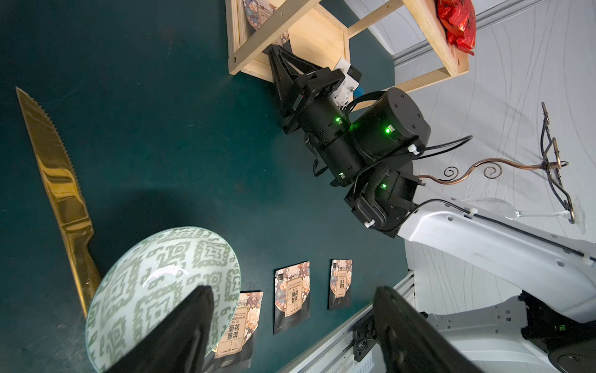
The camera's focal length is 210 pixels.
Depth ordering question: the point at <83, 86> in front of the point at <513, 44> relative to the camera? Format: JSON
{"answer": true}

If you measured from the camera, how much farther would the point at <399, 47> be than the point at <91, 307>, in cm? Roughly is fine. Format: JSON
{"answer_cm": 61}

The point at <295, 148> and the point at <201, 145>: which is further from the camera? Format: JSON
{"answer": "point at <295, 148>"}

Looking at this photo, what's the depth of the point at <507, 274>, in cm? Roughly is fine. Format: JSON
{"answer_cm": 22}

How far would I have to move to get from the point at <513, 44> to the point at <91, 307> in a straight line, in cm? Roughly is fine. Format: JSON
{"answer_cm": 96}

